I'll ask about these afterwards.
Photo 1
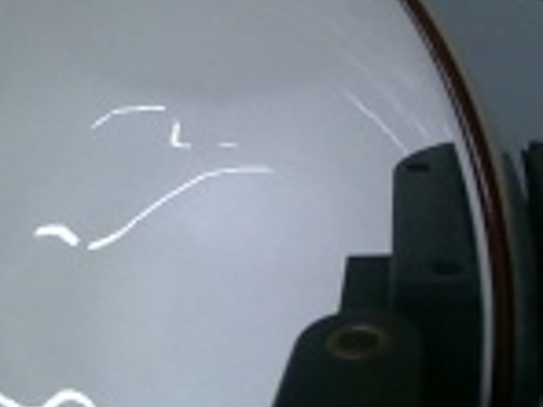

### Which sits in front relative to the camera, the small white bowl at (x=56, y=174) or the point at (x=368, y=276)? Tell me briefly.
The point at (x=368, y=276), I think.

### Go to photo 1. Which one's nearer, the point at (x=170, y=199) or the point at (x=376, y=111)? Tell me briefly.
It looks like the point at (x=376, y=111) is nearer.

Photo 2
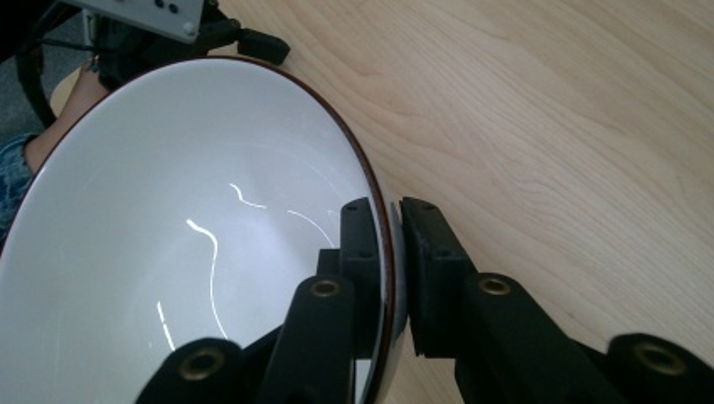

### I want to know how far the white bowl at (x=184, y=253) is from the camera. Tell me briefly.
18.0 cm.

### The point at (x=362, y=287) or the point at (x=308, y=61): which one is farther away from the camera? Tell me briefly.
The point at (x=308, y=61) is more distant.

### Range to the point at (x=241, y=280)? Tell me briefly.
Somewhere near 17.8 cm.

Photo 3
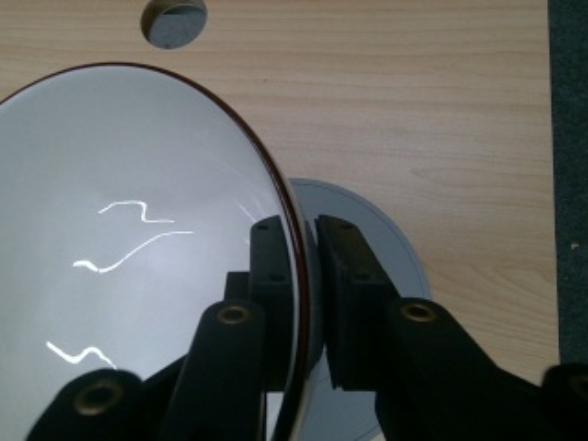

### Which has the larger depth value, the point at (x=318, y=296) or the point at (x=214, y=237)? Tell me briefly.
It's the point at (x=214, y=237).

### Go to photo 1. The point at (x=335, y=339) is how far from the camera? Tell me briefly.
Estimated at 7.2 cm.

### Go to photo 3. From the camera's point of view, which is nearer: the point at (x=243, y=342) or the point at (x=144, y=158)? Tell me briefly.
The point at (x=243, y=342) is closer.

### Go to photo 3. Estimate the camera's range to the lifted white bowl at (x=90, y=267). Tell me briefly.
It's 16.5 cm away.

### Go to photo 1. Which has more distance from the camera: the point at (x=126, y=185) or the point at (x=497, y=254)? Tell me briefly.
The point at (x=126, y=185) is more distant.

